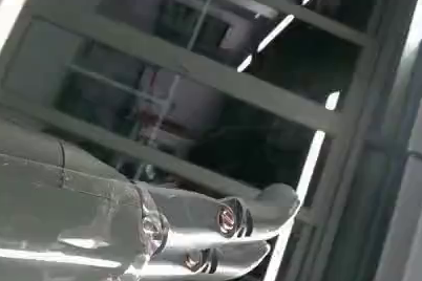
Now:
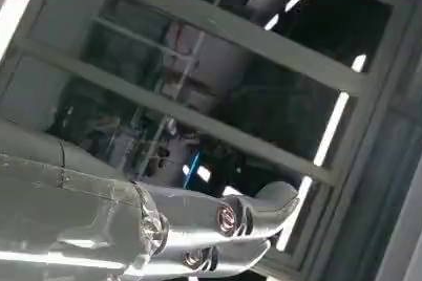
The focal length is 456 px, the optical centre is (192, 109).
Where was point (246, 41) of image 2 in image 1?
[220, 83]
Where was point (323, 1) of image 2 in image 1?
[294, 42]
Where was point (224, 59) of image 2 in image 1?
[199, 102]
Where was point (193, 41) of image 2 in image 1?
[168, 85]
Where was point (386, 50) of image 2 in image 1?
[358, 88]
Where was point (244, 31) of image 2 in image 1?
[218, 74]
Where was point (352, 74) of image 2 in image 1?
[326, 113]
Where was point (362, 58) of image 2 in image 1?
[335, 96]
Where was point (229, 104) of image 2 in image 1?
[206, 146]
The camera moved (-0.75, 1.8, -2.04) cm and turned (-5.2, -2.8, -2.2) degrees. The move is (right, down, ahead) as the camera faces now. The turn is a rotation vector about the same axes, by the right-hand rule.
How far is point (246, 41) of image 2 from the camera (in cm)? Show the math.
Match in image 1: (220, 83)
Lens distortion: small
Corrected for the turn = (220, 83) rotated by (5.2, 2.8, 2.2) degrees = (245, 42)
Disparity in x = 245 - 246 = -1 px, too small to triangulate
Depth ≈ 321.2 cm
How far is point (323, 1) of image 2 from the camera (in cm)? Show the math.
Match in image 1: (294, 42)
Lens distortion: small
Corrected for the turn = (294, 42) rotated by (5.2, 2.8, 2.2) degrees = (323, 2)
Disparity in y = 2 - 1 = 1 px, too small to triangulate
Depth ≈ 335.9 cm
